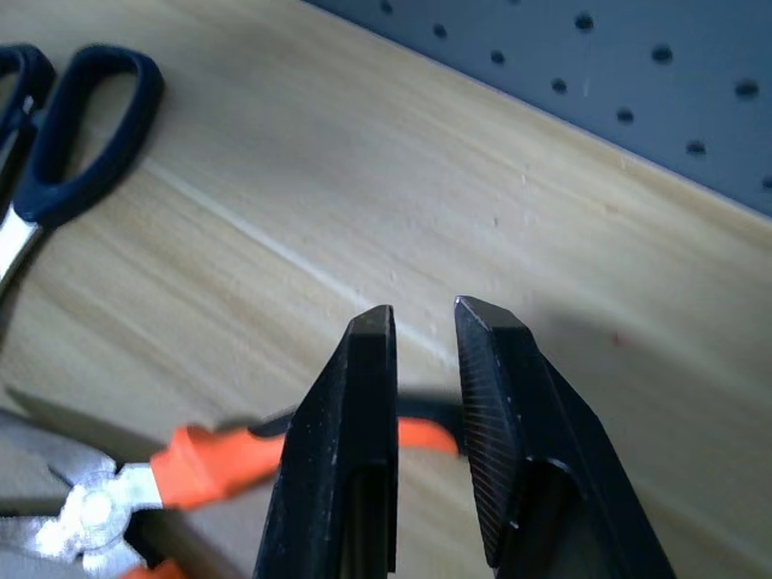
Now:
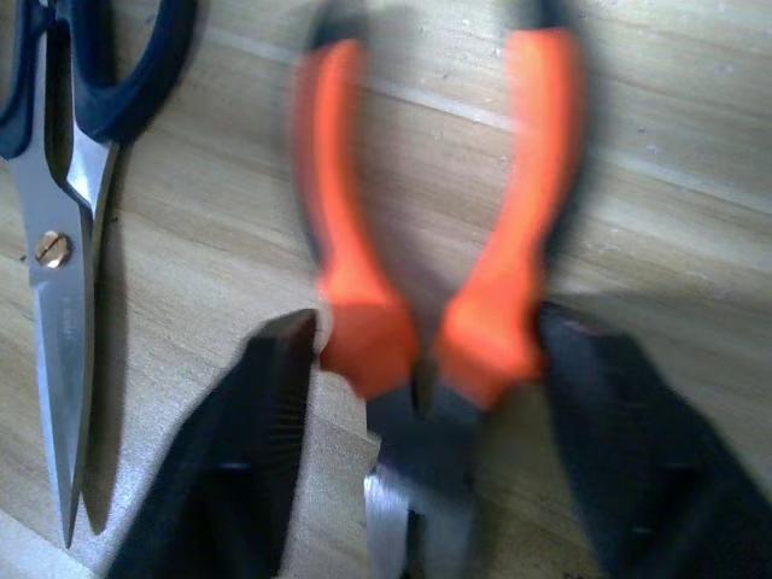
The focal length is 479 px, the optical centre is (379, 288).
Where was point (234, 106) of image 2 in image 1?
[146, 221]
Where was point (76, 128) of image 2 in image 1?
[11, 206]
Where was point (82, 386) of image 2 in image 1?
out of view
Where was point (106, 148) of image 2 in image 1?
[30, 228]
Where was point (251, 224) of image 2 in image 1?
[126, 315]
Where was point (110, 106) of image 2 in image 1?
[45, 198]
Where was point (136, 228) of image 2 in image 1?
[32, 295]
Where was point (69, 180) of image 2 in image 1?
out of view
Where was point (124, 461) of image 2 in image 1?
out of view
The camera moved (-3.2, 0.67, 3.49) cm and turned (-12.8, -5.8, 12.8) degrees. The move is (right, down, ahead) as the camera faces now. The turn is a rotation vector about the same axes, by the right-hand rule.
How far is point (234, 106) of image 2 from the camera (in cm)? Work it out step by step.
Same point in image 1: (146, 221)
Lens distortion: small
Corrected for the turn = (146, 221) rotated by (12.8, 5.8, -12.8) degrees = (174, 163)
Parallax in x = 174 − 234 = -60 px
Pixels from centre = 174 − 379 = -205 px
Depth = (focal length × move right − pixels from centre × move ahead) / parallax = (479 × (-3.2) − (-205) × 3.49) / (-60) = (-1532.8 − (-715.45)) / (-60) = -817.35 / (-60) = 13.6 cm
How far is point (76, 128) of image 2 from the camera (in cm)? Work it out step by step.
Same point in image 1: (11, 206)
Lens distortion: small
Corrected for the turn = (11, 206) rotated by (12.8, 5.8, -12.8) degrees = (49, 179)
Parallax in y = 179 − 128 = 51 px
Pixels from centre = 179 − 288 = -109 px
Depth = (focal length × move down − pixels from centre × move ahead) / parallax = (479 × 0.67 − (-109) × 3.49) / 51 = (320.93 − (-380.41)) / 51 = 701.34 / 51 = 13.8 cm
